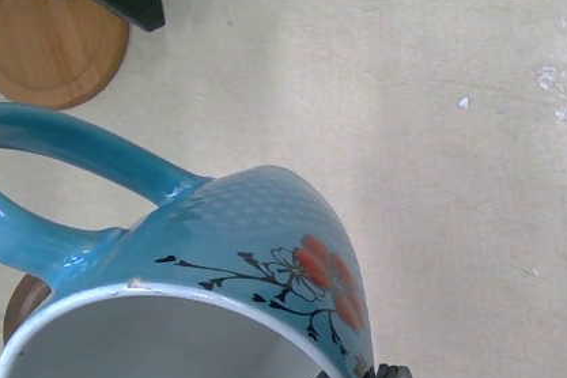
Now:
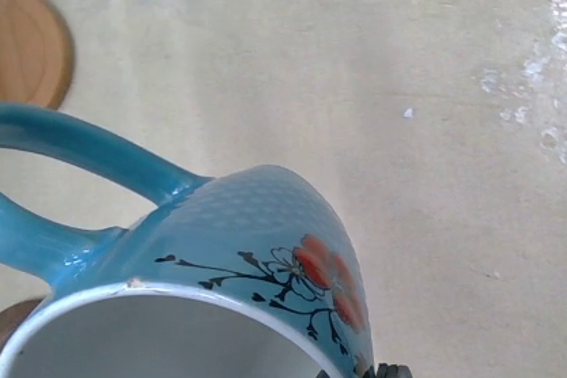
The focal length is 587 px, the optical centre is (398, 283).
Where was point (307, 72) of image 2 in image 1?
[367, 52]
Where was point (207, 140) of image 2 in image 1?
[261, 110]
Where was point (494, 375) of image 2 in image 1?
[522, 371]
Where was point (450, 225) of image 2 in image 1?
[494, 218]
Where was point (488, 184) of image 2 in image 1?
[536, 181]
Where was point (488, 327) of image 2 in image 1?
[521, 322]
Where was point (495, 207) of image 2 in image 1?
[541, 204]
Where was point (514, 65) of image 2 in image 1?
out of view
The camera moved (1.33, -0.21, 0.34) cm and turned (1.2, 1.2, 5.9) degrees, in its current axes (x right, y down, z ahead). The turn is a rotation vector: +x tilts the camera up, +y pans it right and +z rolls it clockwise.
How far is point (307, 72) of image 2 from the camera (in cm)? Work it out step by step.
Same point in image 1: (367, 52)
Lens distortion: small
Without the rotation = (367, 52) rotated by (-1.2, -1.2, -5.9) degrees = (332, 71)
Parallax in x = 332 - 307 = 25 px
Pixels from centre = 332 - 398 = -66 px
Depth = (focal length * move right - pixels from centre * move ahead) / parallax = (587 * 1.33 - (-66) * 0.34) / 25 = (780.71 - (-22.44)) / 25 = 803.15 / 25 = 32.1 cm
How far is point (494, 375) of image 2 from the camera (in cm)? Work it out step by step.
Same point in image 1: (522, 371)
Lens distortion: small
Without the rotation = (522, 371) rotated by (-1.2, -1.2, -5.9) degrees = (519, 371)
Parallax in x = 519 - 494 = 25 px
Pixels from centre = 519 - 398 = 121 px
Depth = (focal length * move right - pixels from centre * move ahead) / parallax = (587 * 1.33 - 121 * 0.34) / 25 = (780.71 - 41.14) / 25 = 739.57 / 25 = 29.6 cm
